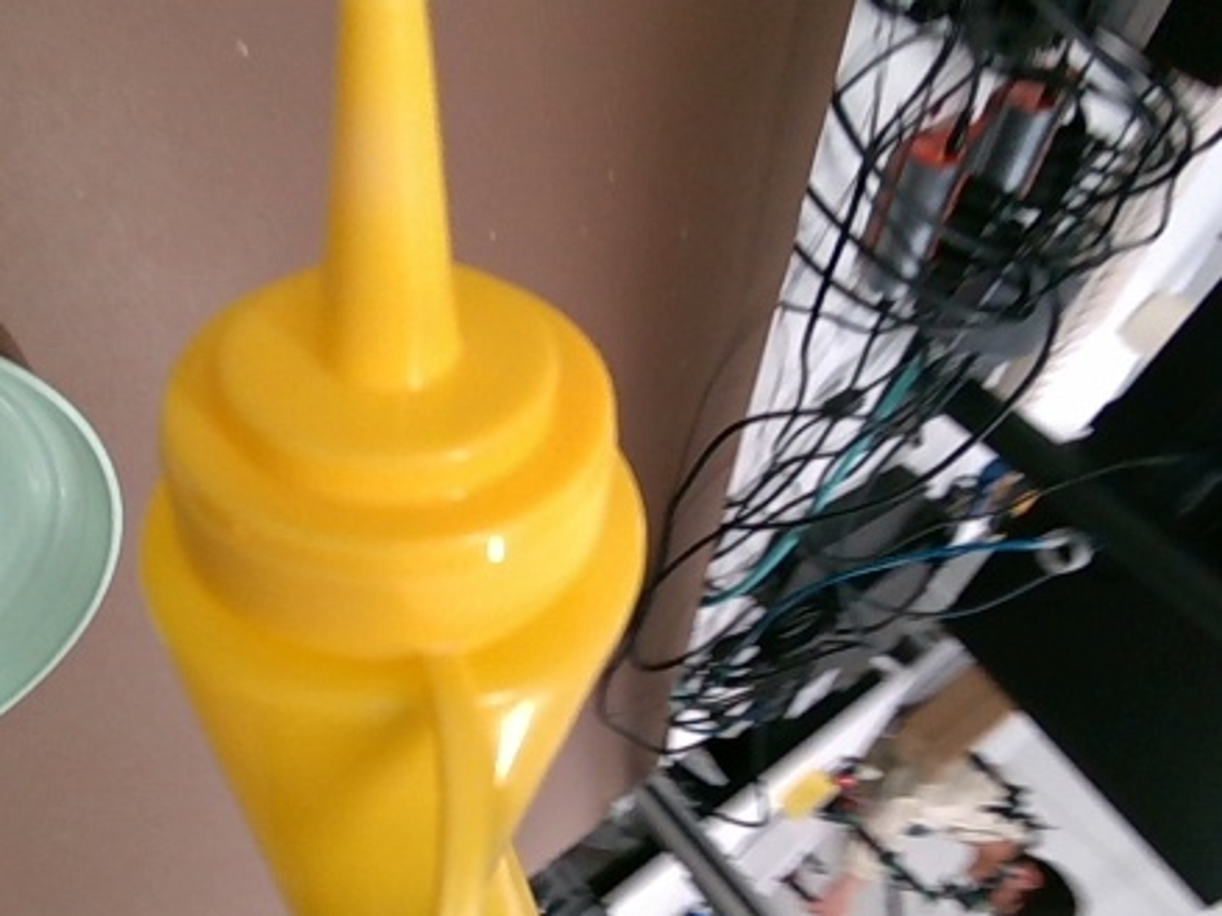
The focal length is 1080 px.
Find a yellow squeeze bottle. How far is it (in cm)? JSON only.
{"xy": [391, 563], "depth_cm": 10.3}
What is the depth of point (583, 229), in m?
0.449
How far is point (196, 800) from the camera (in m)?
0.591
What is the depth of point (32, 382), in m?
0.300
